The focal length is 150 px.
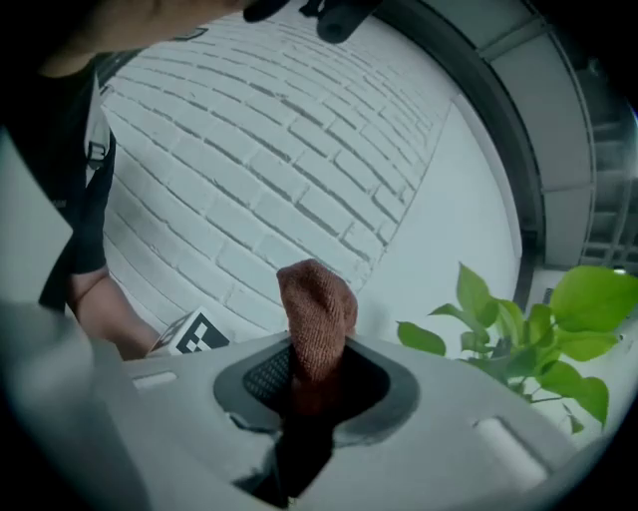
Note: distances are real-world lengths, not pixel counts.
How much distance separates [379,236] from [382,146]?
250mm

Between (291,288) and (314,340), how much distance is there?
0.038 meters

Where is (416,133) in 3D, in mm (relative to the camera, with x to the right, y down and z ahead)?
(319, -410, 375)

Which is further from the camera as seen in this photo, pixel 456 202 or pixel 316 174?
pixel 456 202

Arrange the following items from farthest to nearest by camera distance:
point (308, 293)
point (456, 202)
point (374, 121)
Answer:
point (456, 202) → point (374, 121) → point (308, 293)

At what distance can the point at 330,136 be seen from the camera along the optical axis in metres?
0.301

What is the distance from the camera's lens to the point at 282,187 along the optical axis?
0.285m

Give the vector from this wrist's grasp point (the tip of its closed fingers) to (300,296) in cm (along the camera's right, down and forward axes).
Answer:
(-0.7, -2.6, -1.1)

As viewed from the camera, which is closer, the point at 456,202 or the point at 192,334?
the point at 192,334

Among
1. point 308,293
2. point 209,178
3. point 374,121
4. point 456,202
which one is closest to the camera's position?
point 308,293

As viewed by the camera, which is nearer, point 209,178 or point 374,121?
point 209,178

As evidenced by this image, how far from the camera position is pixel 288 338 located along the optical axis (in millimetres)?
85

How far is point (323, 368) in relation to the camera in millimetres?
68

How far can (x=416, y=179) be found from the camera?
1.245 ft

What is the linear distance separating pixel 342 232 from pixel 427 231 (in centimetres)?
28.7

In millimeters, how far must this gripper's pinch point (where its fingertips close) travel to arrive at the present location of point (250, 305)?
233

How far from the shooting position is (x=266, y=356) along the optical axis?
0.207 ft

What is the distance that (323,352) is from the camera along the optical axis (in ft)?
0.235

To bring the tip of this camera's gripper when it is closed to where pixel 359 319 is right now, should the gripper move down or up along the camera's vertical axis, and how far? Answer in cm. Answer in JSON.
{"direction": "down", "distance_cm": 11.1}

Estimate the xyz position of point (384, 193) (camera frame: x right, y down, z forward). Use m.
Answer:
(0.159, -0.157, 0.351)

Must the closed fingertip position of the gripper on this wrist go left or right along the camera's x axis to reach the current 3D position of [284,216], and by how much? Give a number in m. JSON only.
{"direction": "left", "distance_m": 0.067}

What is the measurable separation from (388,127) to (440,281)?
52.4 cm

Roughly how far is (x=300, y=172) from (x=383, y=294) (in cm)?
35.5

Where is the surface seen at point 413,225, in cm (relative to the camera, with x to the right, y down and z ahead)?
(25.9, -8.5, 38.4)

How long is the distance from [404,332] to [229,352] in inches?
13.71

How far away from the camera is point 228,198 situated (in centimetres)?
25.8

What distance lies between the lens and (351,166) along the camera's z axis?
32.1 centimetres
